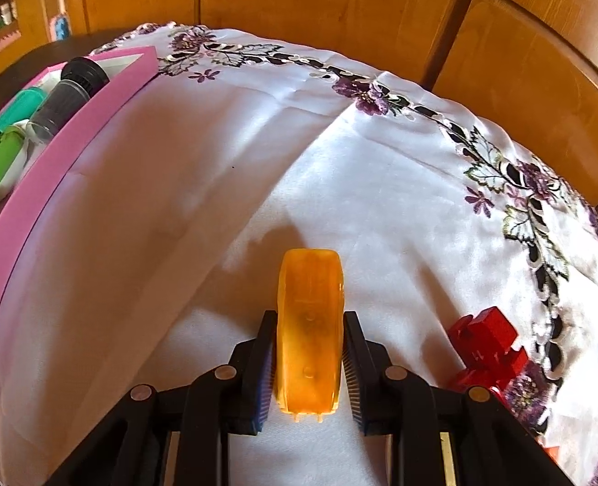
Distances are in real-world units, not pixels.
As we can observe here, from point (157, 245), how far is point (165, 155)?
0.217 ft

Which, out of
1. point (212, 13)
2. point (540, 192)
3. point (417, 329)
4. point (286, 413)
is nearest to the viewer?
point (286, 413)

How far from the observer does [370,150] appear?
7.47 inches

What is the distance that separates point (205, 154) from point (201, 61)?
0.153 metres

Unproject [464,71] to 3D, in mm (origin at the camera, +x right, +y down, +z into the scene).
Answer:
(210, -223, 267)

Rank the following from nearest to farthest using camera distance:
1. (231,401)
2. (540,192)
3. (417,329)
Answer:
(231,401) → (417,329) → (540,192)

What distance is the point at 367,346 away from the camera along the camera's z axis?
3.68 inches

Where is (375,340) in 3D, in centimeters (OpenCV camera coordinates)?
(3.6, 4.6, 12.4)

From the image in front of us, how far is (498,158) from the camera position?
218mm

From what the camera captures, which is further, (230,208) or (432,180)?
(432,180)

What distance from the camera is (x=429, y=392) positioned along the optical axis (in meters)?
0.065

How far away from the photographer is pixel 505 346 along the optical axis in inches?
3.89

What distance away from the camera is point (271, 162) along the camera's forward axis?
169 millimetres

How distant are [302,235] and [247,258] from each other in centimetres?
3.1

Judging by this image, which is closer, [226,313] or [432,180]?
[226,313]

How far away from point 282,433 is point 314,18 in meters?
0.430

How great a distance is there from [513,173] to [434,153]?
10.1cm

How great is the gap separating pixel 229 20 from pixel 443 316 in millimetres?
472

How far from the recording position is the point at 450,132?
22.3cm

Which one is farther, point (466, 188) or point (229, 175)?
point (466, 188)

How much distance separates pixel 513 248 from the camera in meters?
0.167

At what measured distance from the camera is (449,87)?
29.5 cm

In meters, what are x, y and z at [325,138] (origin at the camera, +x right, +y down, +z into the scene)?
(0.018, -0.073, 0.187)
